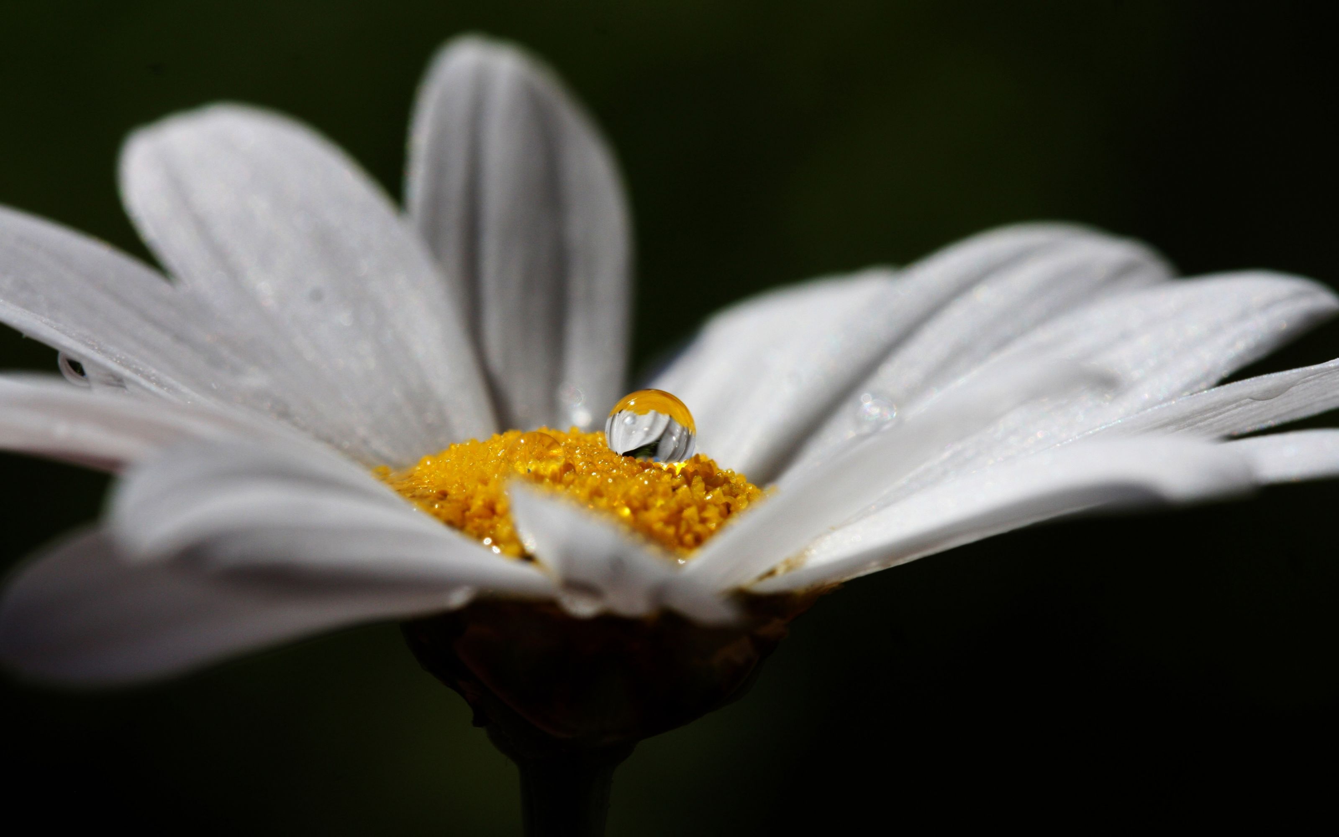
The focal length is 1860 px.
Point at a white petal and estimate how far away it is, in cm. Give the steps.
Location: (1021, 502)
Endpoints: (755, 587), (1229, 450)
Span in the image = √((1229 - 755)² + (587 - 450)²) = 493 px
Physical span ≈ 1.3 cm
Depth = focal length × physical span / span in the image = 1860 × 1.3 / 493 = 4.9 cm
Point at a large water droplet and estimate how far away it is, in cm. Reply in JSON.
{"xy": [651, 427], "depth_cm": 6.3}
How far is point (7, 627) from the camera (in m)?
0.044
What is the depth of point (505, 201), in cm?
8.0
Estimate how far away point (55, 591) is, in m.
0.044
